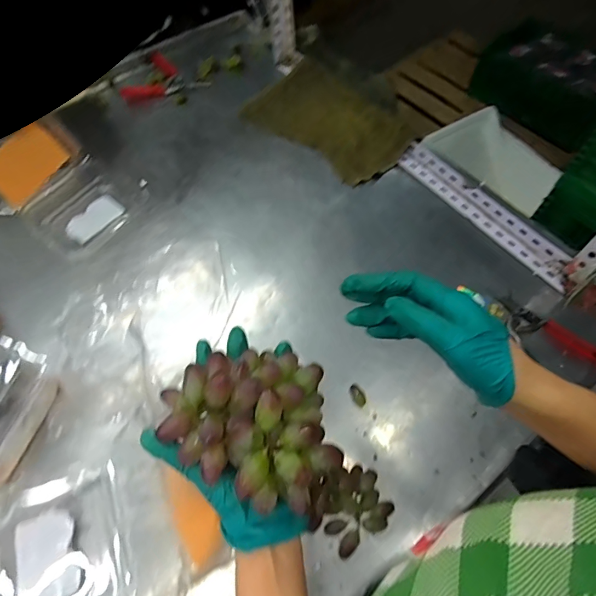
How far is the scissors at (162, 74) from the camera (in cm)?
90.5
